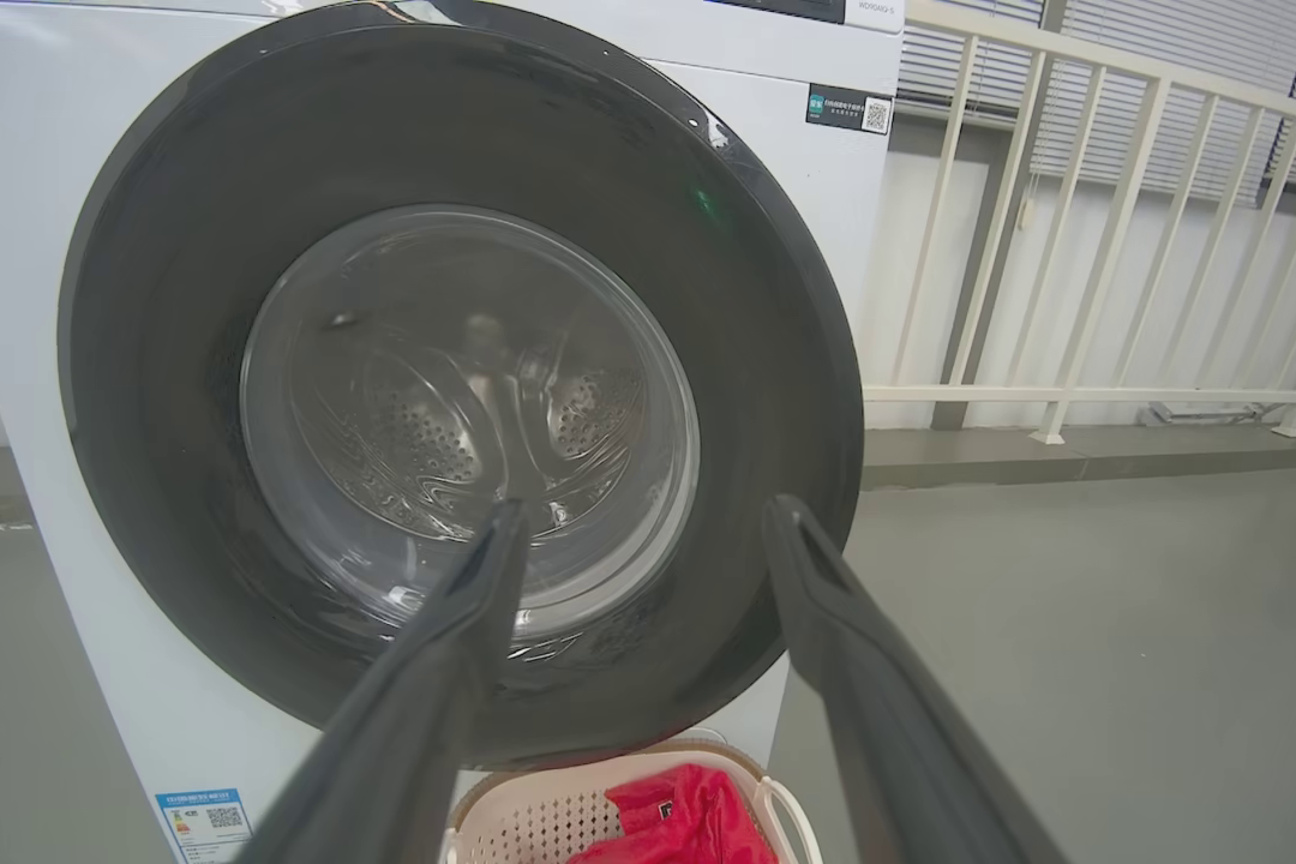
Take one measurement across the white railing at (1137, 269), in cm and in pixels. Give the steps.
Real size: about 94.6 cm
Edges: (1110, 402), (1179, 66)
Size in pixels = sqrt((1179 - 1110)^2 + (402 - 66)^2) = 343 px
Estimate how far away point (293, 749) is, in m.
0.500
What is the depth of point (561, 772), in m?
0.559
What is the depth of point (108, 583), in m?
0.417
